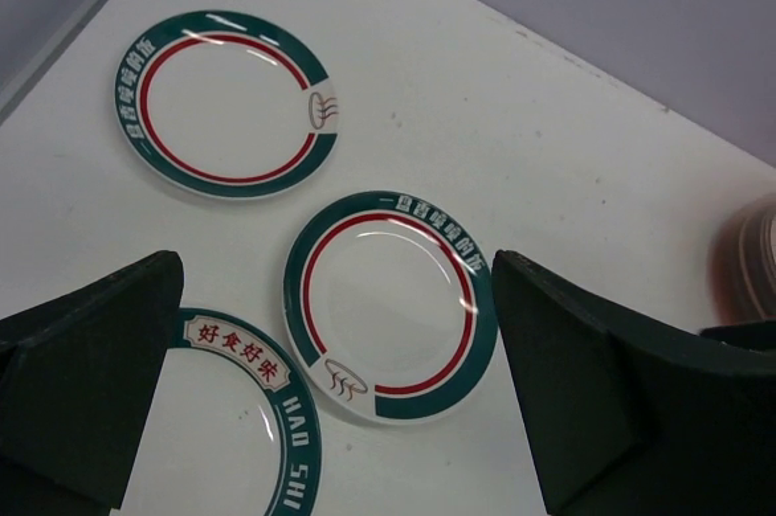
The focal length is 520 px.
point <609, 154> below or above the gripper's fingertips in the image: Above.
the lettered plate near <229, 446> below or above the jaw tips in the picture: Below.
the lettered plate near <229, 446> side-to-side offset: Left by 8.4 centimetres.
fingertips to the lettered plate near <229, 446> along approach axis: 1.7 centimetres.
